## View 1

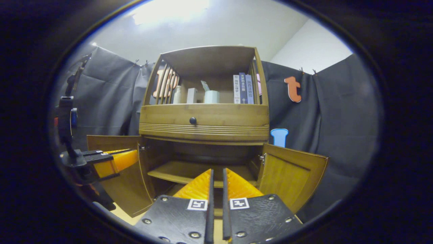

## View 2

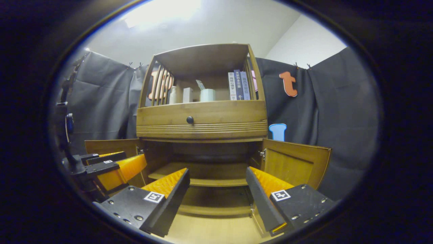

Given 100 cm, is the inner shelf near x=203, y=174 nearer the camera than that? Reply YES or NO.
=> YES.
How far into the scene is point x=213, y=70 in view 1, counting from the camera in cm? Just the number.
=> 74
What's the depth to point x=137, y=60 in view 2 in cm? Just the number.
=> 132
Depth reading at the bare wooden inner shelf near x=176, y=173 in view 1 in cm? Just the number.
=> 47
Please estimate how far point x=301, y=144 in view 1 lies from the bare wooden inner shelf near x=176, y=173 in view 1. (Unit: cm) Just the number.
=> 93
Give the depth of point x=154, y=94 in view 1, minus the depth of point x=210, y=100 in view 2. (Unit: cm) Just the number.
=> 26
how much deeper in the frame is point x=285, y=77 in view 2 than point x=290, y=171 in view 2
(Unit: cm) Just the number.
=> 56
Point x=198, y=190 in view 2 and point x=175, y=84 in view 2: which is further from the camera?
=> point x=175, y=84 in view 2
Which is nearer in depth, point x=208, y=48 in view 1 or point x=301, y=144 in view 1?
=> point x=208, y=48 in view 1
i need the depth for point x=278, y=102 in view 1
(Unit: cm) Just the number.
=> 76
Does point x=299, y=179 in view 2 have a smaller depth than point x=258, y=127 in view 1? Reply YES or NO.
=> YES.
